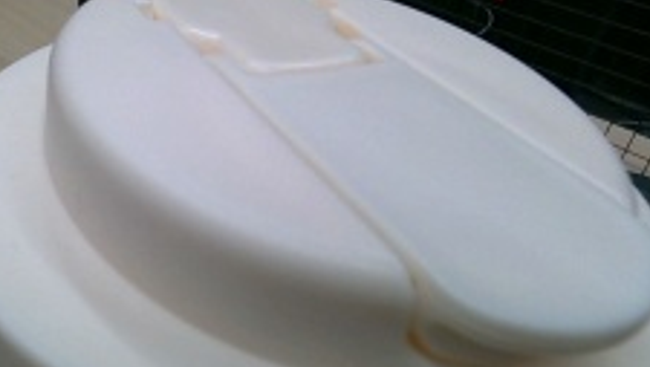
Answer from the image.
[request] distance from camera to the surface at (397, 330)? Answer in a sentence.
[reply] The camera depth at the surface at (397, 330) is 0.056 m.
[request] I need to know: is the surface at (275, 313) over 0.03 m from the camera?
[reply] yep
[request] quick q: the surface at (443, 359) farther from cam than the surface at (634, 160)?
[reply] nope
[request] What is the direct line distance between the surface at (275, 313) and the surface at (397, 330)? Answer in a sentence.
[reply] The segment joining the surface at (275, 313) and the surface at (397, 330) has a length of 0.010 m.
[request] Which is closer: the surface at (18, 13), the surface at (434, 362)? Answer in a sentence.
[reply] Between the surface at (18, 13) and the surface at (434, 362), the one closer to the camera is the surface at (434, 362).
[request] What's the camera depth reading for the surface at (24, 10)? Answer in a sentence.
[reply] The distance from the camera to the surface at (24, 10) is 0.488 m.
